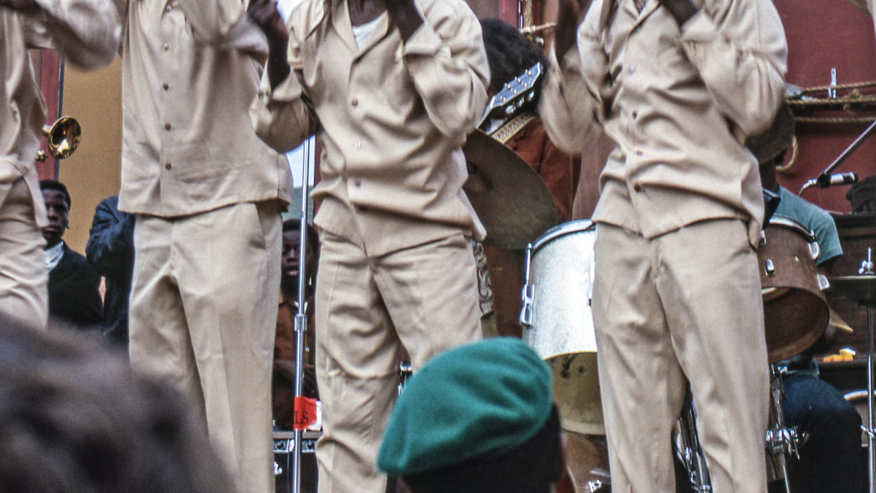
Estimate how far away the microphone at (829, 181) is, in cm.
735.9
